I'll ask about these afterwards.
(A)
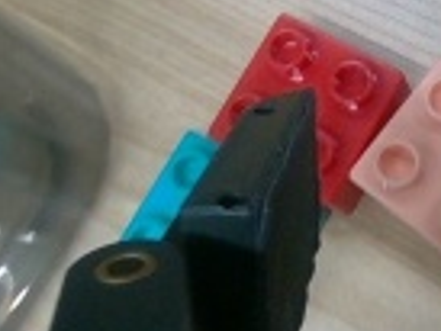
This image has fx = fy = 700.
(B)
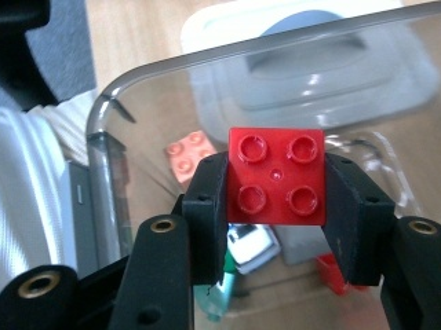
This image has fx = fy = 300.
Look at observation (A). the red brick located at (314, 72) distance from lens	6 in
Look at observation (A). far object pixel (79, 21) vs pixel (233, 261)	pixel (79, 21)
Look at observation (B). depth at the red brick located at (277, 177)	4 in
